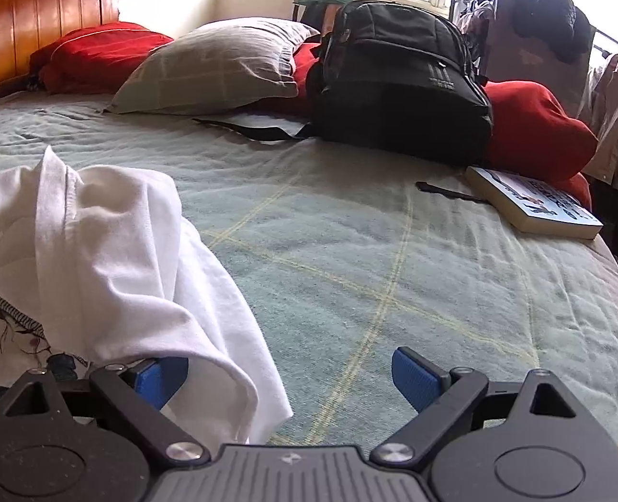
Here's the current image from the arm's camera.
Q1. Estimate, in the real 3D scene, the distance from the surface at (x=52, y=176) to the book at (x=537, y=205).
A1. The distance from the surface at (x=52, y=176) to the book at (x=537, y=205) is 64.3 cm.

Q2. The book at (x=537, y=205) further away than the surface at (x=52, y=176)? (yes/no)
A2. Yes.

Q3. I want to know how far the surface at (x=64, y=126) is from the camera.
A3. The range from the camera to the surface at (x=64, y=126) is 59.1 cm.

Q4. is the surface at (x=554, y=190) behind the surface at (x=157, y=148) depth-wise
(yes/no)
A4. Yes.

